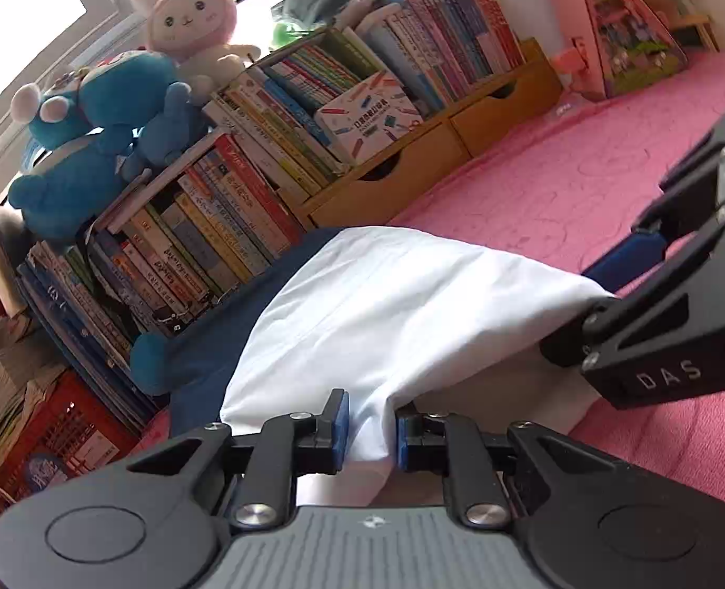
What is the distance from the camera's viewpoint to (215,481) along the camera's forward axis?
2.92 inches

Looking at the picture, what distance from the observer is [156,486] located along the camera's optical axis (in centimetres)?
6.1

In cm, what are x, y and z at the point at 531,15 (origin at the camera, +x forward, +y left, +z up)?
(47.5, -26.9, 45.5)

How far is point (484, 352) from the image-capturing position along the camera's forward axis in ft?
0.41

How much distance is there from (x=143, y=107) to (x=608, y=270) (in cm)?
53.9

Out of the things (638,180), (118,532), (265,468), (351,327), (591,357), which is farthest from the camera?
(638,180)

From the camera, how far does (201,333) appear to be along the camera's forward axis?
0.29m

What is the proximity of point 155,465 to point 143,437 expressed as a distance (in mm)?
443

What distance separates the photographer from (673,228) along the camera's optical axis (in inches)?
4.88

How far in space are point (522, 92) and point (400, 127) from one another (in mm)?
214

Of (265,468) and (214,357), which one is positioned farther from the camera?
(214,357)

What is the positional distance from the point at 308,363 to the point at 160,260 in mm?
383

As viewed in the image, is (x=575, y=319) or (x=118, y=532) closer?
(x=118, y=532)

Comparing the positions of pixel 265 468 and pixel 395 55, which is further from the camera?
pixel 395 55

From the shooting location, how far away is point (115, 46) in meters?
0.48

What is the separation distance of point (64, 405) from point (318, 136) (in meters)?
0.51

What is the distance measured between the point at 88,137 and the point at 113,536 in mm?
560

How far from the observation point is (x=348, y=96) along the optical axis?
0.47 metres

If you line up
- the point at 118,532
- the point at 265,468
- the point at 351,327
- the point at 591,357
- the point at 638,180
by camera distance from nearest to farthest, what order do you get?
the point at 118,532, the point at 265,468, the point at 591,357, the point at 351,327, the point at 638,180

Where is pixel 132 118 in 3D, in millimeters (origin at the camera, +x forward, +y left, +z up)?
(423, 308, 236)

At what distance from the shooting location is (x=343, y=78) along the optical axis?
20.46 inches

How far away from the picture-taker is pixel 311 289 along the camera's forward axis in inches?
10.46

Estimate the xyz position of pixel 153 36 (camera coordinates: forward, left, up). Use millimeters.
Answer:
(450, 327, 403)
